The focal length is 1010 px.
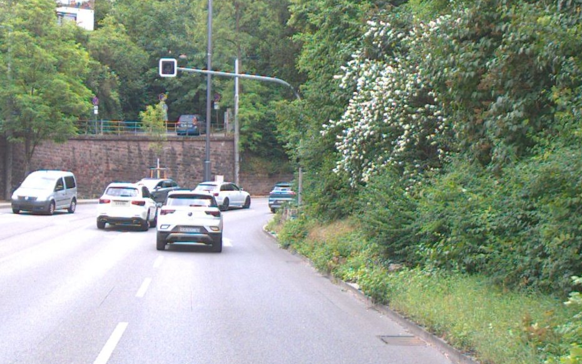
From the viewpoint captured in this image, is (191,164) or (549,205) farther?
(191,164)

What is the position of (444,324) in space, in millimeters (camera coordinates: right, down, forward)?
(1688, 1500, 11214)

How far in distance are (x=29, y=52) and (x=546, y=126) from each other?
45586 millimetres

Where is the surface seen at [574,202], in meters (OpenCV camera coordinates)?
(2.73, 0.19, 9.91)

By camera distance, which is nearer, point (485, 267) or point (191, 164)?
point (485, 267)

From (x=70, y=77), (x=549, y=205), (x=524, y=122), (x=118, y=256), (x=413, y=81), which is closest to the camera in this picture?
(x=549, y=205)

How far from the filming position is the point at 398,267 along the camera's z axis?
706 inches

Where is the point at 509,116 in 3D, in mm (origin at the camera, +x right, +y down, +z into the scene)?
(2900, -832, 13596)

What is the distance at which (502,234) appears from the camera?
12.8m

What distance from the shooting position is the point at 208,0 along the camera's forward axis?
75.0 metres

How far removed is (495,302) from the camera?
11.2 meters

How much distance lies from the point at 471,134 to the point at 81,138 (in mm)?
48426

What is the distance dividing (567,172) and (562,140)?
2.66 meters

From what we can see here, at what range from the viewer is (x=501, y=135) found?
13.9 m

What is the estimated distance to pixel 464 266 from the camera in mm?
14090

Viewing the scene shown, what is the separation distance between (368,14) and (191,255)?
7.58 m

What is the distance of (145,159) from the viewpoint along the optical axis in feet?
218

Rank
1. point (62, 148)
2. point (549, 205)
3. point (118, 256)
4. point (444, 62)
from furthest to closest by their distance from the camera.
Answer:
point (62, 148) → point (118, 256) → point (444, 62) → point (549, 205)

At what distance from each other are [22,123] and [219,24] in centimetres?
2267

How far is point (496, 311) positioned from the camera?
11.0m

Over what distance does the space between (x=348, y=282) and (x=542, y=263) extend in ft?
22.2

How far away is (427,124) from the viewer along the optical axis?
19.3m

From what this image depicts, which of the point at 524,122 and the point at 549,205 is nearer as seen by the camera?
the point at 549,205
